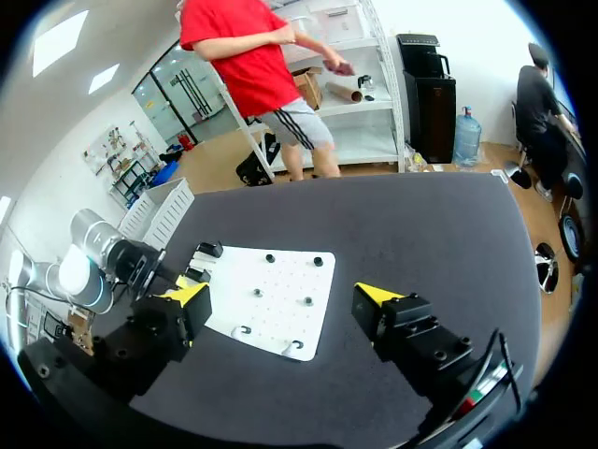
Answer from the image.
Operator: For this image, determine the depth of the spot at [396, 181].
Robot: Roughly 0.3 m from the viewpoint.
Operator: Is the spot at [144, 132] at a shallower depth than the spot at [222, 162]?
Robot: No.
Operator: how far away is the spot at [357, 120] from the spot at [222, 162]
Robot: My estimate is 1.9 m.
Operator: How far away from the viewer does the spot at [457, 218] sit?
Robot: 0.2 m from the camera.
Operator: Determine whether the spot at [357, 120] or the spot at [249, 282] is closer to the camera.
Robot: I'd say the spot at [249, 282].
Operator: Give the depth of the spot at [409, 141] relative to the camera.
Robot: Maybe 1.5 m.
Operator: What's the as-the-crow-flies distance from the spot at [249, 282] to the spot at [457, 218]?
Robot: Looks like 0.4 m.
